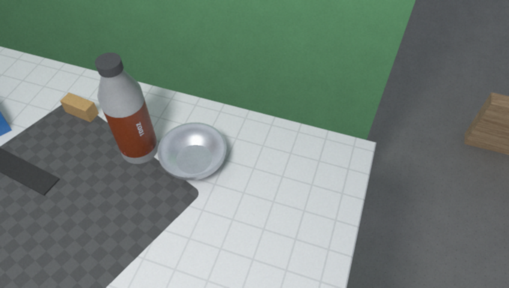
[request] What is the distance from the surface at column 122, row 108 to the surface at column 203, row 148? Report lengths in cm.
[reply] 14.8
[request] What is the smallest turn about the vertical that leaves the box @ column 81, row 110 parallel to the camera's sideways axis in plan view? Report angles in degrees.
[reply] 25
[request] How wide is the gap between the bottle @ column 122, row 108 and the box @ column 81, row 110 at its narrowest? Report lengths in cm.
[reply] 7.3
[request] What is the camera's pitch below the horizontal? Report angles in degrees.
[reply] 53
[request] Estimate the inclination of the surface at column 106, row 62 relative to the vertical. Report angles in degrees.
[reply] 90
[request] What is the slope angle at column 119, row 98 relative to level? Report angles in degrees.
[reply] 67
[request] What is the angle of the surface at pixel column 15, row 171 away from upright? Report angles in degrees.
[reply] 90
